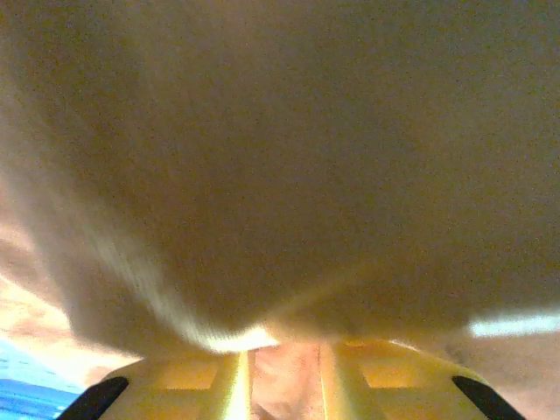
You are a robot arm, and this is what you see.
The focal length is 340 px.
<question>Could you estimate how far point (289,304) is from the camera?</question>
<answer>Point (289,304) appears at a camera distance of 8.3 cm.</answer>
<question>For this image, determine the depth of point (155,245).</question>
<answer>The depth of point (155,245) is 8.0 cm.</answer>
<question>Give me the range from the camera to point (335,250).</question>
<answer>Point (335,250) has a depth from the camera of 7.6 cm.</answer>
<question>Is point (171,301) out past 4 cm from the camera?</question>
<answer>Yes</answer>
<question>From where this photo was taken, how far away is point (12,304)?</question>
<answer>The picture puts point (12,304) at a depth of 12.0 cm.</answer>
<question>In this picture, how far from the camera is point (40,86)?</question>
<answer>From where the picture was taken, point (40,86) is about 6.3 cm away.</answer>
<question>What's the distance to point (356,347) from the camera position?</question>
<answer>The depth at point (356,347) is 7.5 cm.</answer>
